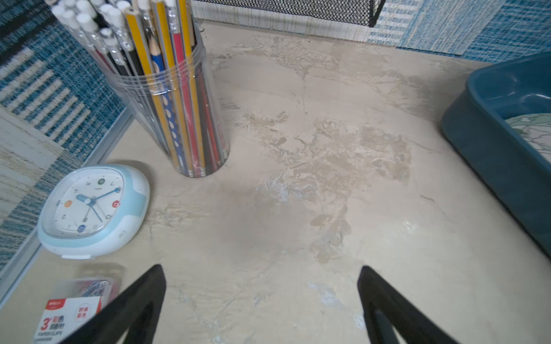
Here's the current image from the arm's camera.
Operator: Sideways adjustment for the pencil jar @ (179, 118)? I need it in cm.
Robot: 7.4 cm to the left to line up with the pencil jar @ (179, 118).
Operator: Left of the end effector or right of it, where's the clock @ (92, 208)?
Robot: Going by the photo, left.
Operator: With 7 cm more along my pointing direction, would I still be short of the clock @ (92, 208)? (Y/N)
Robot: Y.
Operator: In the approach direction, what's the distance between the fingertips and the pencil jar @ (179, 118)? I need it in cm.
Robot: Approx. 9.9 cm.
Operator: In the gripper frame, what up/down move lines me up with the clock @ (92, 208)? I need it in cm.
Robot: The TCP, moving up or down in the gripper's frame to center on the clock @ (92, 208), needs to go 3.7 cm down.
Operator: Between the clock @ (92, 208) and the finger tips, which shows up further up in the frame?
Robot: In the frame, the clock @ (92, 208) appears further up.
